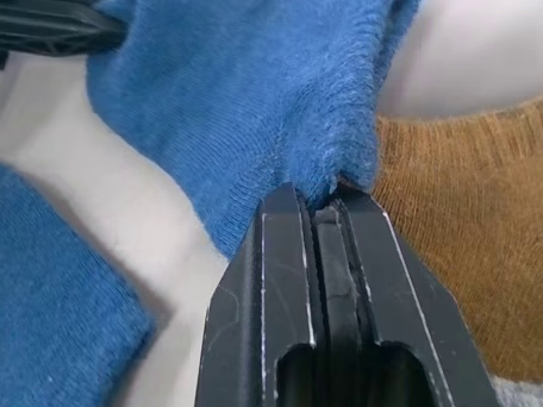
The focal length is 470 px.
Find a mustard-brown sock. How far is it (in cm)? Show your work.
Position in the image: (517, 235)
Endpoints: (510, 110), (510, 379)
Size in pixels = 379 − 110 = 269 px
True size ≈ 6.3 cm
Distance = focal length × true size ÷ size in pixels = 470 × 6.3 ÷ 269 = 11.0 cm
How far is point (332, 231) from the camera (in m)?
0.075
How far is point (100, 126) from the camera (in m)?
0.191
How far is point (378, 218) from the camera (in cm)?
7.7
